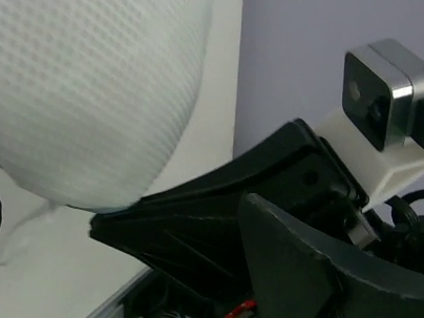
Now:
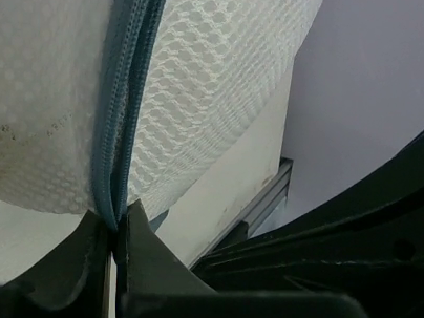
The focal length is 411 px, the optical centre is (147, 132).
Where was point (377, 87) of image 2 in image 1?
[310, 112]
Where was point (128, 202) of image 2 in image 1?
on the gripper
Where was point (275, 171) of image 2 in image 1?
hidden
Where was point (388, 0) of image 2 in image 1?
[312, 37]
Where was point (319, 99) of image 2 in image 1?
[263, 125]
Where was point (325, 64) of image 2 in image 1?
[266, 94]
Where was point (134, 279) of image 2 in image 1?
on the gripper
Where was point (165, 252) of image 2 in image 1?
on the gripper
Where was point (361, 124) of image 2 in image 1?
hidden
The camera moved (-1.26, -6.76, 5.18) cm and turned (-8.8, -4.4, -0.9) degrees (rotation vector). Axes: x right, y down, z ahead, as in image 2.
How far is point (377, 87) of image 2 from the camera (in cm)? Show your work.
Match in image 1: (310, 112)
Lens distortion: small
Corrected for the turn = (310, 112) rotated by (8.8, 4.4, 0.9) degrees = (352, 49)
Parallax in y = 49 - 87 = -38 px
Pixels from centre = 49 - 132 = -83 px
Depth = (focal length * move down - pixels from centre * move ahead) / parallax = (411 * (-6.76) - (-83) * 5.18) / (-38) = (-2778.36 - (-429.94)) / (-38) = -2348.42 / (-38) = 61.8 cm
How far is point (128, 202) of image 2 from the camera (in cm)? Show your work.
Match in image 1: it moves with the camera, so can't triangulate
Estimated depth ~ 12.3 cm
